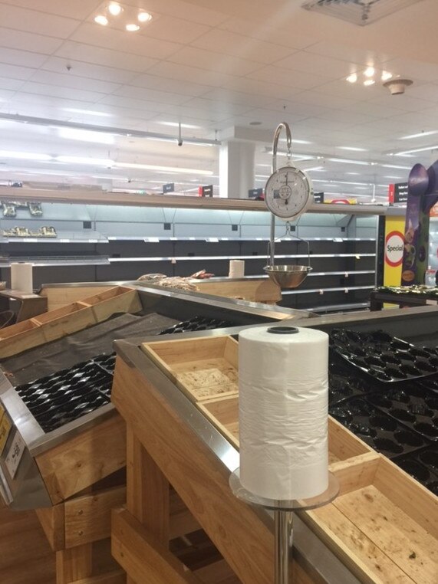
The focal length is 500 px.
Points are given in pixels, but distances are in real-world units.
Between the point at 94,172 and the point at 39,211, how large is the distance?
9.18m

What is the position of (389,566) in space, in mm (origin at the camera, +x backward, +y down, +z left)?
(-793, 436, -270)

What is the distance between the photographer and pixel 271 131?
371 inches

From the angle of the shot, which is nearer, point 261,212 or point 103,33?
point 103,33

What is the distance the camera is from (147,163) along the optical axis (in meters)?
13.2

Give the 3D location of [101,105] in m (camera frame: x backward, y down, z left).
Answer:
(-7.55, -2.82, 1.77)

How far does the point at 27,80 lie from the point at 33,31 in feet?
5.20

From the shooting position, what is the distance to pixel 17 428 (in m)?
1.58

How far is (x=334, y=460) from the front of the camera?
3.60 feet

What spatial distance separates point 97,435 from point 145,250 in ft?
19.6

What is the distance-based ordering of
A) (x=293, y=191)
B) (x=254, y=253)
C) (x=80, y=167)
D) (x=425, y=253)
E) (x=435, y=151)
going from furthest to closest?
(x=80, y=167), (x=435, y=151), (x=254, y=253), (x=425, y=253), (x=293, y=191)

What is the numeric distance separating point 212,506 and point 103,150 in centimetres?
1138

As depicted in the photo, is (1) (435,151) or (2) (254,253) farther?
(1) (435,151)

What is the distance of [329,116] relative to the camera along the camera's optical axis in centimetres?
828

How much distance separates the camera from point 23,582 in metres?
1.87

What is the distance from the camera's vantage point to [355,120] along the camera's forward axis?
8.62 meters

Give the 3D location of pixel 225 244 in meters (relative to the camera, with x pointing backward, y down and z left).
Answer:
(-8.00, -0.77, -0.11)

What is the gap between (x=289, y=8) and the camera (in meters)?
3.54

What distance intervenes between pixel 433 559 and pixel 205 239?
687 centimetres

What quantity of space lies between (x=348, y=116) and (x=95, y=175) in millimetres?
9986

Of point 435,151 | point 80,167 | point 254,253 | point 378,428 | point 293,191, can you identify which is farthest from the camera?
point 80,167

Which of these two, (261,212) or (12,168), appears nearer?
(261,212)

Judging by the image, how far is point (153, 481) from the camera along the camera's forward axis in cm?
134
